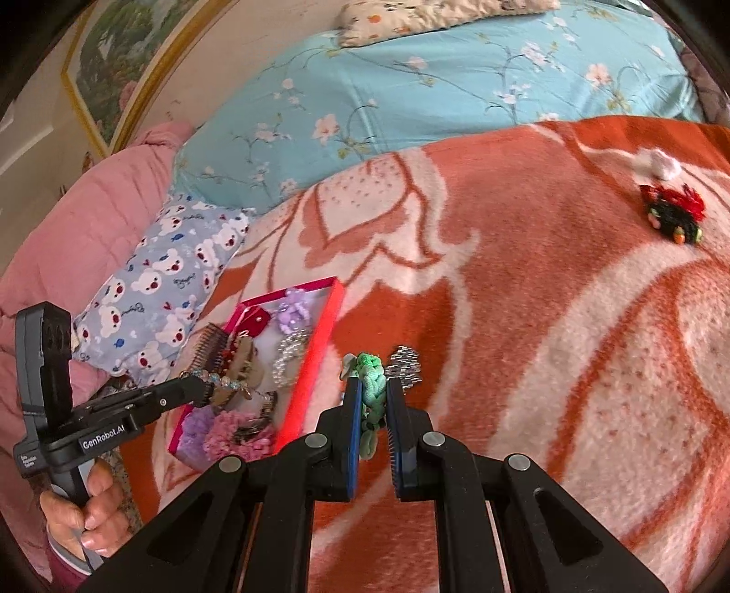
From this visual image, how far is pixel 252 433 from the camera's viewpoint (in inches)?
9.69

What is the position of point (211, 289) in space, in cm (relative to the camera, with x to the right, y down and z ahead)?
(-39.1, -5.7, 61.3)

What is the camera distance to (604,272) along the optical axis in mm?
189

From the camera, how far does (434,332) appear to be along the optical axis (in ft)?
0.931

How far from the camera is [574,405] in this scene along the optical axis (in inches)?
5.65

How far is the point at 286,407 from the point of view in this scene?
11.32 inches

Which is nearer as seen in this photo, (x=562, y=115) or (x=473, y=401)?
(x=473, y=401)

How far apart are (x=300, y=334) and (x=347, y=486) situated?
29.6cm

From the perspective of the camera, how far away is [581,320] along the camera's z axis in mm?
183

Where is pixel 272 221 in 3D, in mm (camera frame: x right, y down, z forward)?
(-237, -219, 625)

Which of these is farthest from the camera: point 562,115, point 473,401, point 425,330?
point 562,115

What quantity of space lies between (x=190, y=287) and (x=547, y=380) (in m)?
0.660

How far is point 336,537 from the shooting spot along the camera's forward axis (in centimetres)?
17.0

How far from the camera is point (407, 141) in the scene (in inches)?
18.39

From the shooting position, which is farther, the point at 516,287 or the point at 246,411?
the point at 246,411

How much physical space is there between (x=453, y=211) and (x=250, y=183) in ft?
1.687

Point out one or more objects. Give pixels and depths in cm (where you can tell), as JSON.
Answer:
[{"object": "bead bracelet", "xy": [227, 381]}, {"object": "pink box", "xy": [315, 347], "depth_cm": 30.2}, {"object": "green braided band", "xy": [370, 365]}]

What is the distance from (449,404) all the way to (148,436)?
543 millimetres
